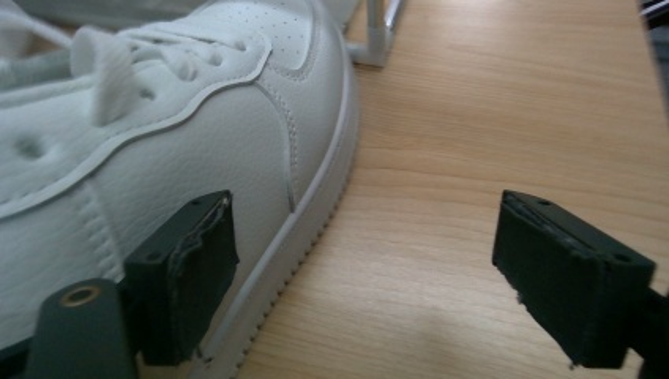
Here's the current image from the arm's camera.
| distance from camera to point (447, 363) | 5 inches |
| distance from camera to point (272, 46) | 5 inches |
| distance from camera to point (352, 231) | 6 inches |
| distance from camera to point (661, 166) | 7 inches |
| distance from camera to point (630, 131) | 7 inches |
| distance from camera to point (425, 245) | 6 inches |
